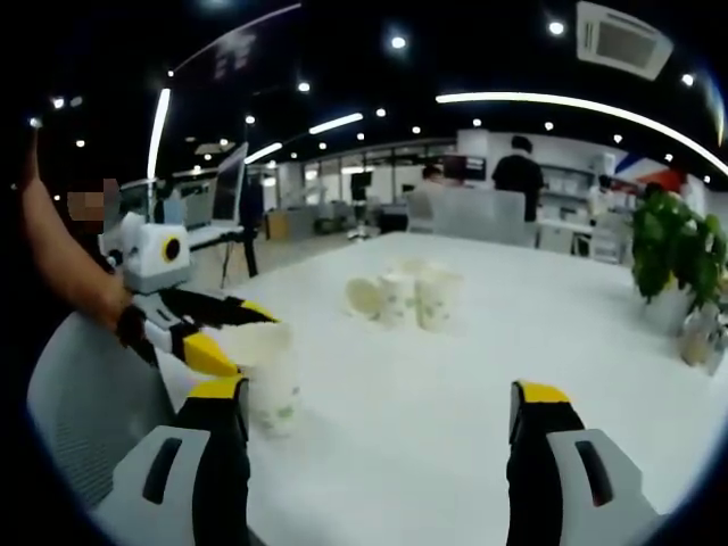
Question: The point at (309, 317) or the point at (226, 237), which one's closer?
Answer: point at (309, 317)

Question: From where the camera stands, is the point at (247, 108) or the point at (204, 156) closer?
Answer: point at (247, 108)

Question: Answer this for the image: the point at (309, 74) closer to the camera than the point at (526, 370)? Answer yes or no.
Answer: no

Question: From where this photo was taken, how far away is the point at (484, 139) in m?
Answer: 4.16

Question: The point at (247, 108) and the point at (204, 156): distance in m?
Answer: 2.58

